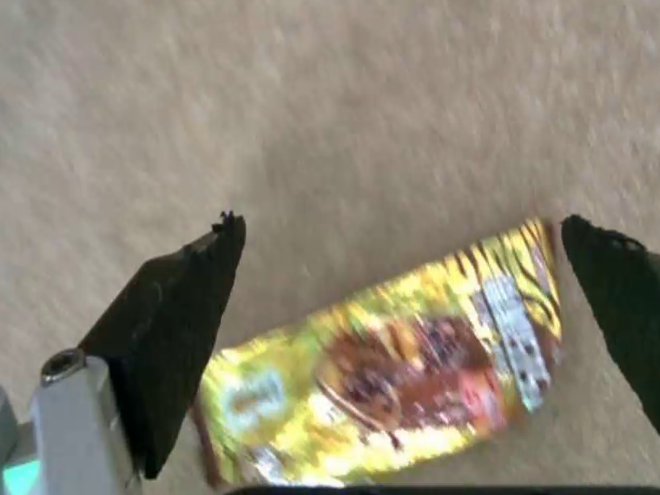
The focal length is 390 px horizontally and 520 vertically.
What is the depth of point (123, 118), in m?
0.253
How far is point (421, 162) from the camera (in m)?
0.233
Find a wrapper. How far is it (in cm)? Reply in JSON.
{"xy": [401, 374], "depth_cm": 20.7}
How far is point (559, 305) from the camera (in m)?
0.203
